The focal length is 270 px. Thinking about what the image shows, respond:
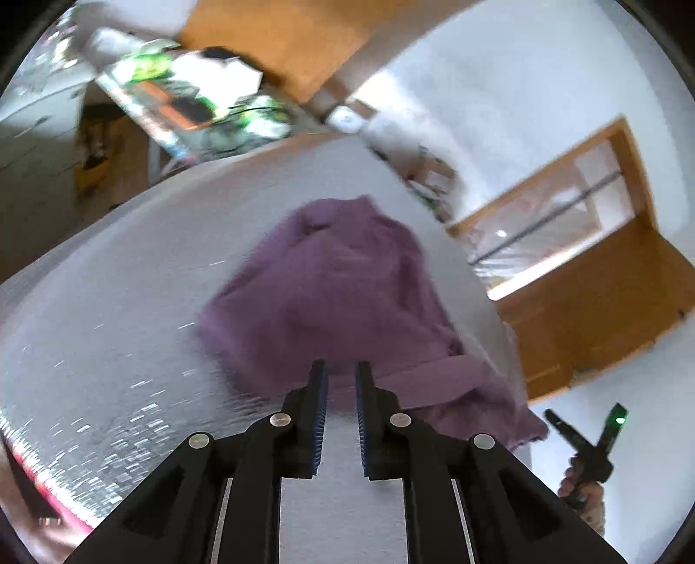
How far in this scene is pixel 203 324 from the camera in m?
0.14

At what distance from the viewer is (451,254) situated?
58.4 centimetres

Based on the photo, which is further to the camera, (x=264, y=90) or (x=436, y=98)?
(x=436, y=98)

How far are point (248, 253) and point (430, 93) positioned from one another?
1.42 metres

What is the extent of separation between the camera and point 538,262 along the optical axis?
1.68 meters

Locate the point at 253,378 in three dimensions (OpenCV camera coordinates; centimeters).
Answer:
(-5.7, 4.9, 15.1)

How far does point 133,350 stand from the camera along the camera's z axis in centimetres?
11.1

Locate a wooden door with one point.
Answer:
[608,304]

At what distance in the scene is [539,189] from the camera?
1347mm

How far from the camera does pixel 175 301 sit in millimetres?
143

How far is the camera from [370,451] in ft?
0.22

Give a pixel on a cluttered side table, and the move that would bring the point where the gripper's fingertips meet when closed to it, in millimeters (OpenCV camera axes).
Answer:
[196,100], offset (-330, -470, 265)

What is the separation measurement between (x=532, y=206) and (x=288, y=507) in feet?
6.60

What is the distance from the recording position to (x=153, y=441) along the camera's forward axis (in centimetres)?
9.6

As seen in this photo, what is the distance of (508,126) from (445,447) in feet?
5.15

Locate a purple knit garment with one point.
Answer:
(343, 295)

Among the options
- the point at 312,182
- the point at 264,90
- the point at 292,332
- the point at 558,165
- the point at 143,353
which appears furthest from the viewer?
the point at 558,165

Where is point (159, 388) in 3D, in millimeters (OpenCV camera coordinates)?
(-101, 49, 113)

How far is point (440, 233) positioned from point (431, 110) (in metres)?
0.98

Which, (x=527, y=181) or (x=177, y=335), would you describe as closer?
(x=177, y=335)
